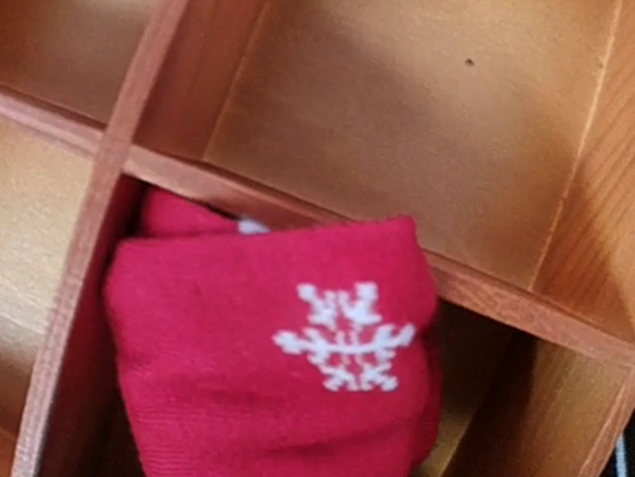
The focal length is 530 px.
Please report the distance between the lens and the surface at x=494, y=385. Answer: 114 millimetres
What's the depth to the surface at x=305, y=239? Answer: 64 millimetres
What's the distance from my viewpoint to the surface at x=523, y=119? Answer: 111 millimetres
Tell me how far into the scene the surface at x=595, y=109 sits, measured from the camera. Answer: 111 millimetres
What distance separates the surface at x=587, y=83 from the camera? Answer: 111 millimetres
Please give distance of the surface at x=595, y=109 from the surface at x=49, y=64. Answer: 129 millimetres
